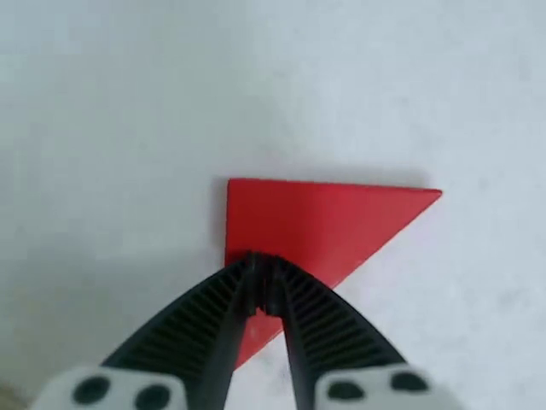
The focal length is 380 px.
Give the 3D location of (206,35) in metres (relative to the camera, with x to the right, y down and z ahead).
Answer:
(-0.023, -0.052, 0.118)

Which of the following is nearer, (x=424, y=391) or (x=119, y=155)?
(x=424, y=391)

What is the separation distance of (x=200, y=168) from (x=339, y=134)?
0.150 feet

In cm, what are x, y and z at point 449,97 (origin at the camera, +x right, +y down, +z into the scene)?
(5.3, -3.4, 12.3)

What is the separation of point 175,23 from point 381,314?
0.380ft

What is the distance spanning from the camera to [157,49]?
118 mm

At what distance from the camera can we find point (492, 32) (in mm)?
120

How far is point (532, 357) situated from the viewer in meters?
0.138

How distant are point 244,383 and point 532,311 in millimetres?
104

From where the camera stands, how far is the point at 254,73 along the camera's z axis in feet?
0.394

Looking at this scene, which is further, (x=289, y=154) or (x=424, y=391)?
(x=289, y=154)

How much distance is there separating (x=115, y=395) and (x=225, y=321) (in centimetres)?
3.2

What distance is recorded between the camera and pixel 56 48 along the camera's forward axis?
117mm

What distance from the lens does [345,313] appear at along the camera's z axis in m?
0.096

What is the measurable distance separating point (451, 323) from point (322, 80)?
9.4cm

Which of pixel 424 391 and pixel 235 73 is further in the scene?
pixel 235 73

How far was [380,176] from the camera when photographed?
12.6 centimetres

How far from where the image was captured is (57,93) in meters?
0.119

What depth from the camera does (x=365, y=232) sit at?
0.125 metres

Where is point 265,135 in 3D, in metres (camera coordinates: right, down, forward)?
(-0.005, -0.022, 0.123)

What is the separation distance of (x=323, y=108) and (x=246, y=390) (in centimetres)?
10.1
